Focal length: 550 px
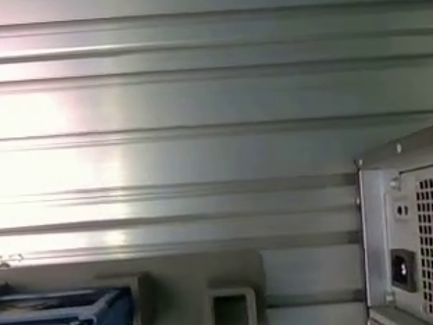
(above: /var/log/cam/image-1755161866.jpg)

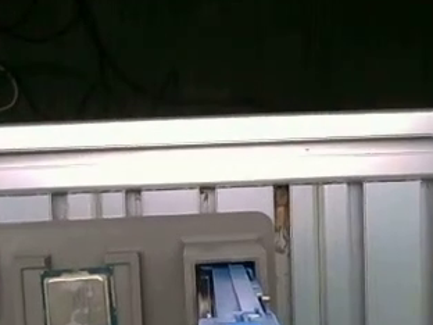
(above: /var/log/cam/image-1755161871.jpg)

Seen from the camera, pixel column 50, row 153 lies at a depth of 29.4 cm.
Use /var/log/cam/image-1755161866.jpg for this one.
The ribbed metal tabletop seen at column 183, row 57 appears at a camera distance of 38.3 cm.
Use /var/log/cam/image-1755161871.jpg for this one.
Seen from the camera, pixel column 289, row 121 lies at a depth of 29.6 cm.
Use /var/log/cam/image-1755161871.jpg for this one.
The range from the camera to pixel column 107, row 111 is 111.1 cm.
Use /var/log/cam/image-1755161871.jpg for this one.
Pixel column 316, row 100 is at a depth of 112.4 cm.
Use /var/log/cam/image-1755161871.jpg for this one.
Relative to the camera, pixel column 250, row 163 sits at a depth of 29.6 cm.
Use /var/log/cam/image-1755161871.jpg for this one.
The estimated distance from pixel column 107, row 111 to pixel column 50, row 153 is 83.3 cm.
